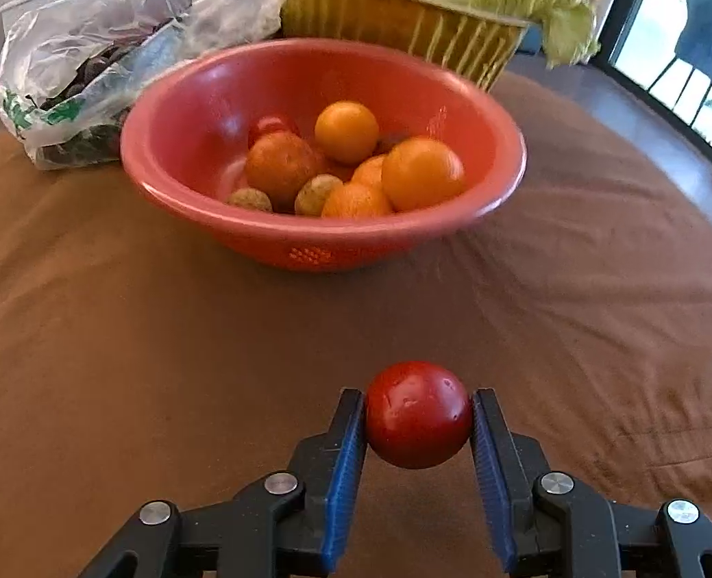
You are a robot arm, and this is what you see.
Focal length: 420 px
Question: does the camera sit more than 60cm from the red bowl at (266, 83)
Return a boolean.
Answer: False

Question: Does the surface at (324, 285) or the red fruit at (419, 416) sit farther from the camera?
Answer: The surface at (324, 285) is deeper.

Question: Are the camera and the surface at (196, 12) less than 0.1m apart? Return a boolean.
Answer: False

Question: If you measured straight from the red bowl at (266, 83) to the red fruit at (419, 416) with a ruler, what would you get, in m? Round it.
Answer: Somewhere around 0.22m.

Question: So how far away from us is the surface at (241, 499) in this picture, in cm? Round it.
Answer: Approximately 7cm.

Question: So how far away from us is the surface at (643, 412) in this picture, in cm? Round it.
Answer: 16cm or so.

